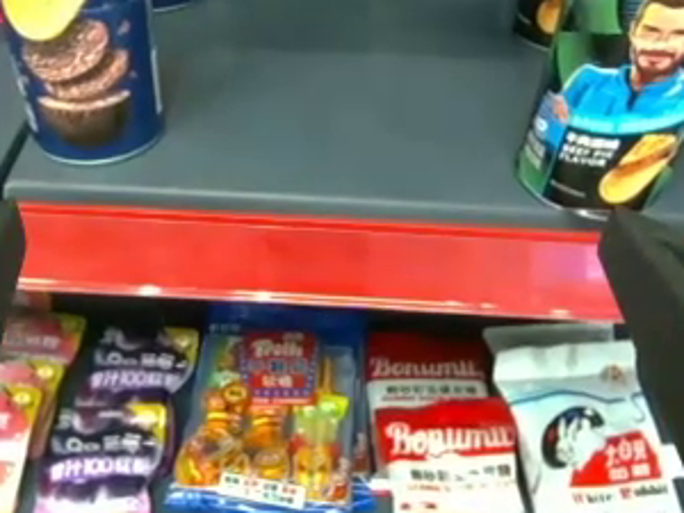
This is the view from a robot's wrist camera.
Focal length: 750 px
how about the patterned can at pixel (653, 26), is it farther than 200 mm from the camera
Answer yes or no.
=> Yes.
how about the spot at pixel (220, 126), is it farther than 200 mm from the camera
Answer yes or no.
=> Yes.
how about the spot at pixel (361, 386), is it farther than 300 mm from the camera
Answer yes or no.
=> Yes.
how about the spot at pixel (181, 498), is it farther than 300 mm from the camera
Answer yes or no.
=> Yes.
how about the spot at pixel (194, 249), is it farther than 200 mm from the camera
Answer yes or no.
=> Yes.
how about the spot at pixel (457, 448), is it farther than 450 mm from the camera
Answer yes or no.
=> Yes.
